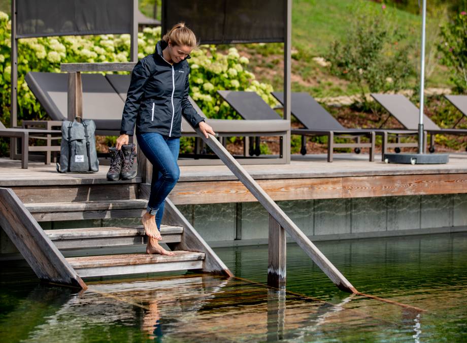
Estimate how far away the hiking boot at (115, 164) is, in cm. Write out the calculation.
Edge pixels: (115, 147), (113, 181)
Actual size: about 27.5 cm
Size in pixels = sqrt((115 - 113)^2 + (181 - 147)^2) = 34 px
Focal length: about 1450 px
Distance from the camera = focal length * actual size / size in pixels = 1450 * 27.5 / 34 = 1172.8 cm
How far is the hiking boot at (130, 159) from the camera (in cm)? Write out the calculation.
Edge pixels: (129, 143), (129, 180)
Actual size: about 29.7 cm
Size in pixels = 180 - 143 = 37 px
Distance from the camera = focal length * actual size / size in pixels = 1450 * 29.7 / 37 = 1163.9 cm
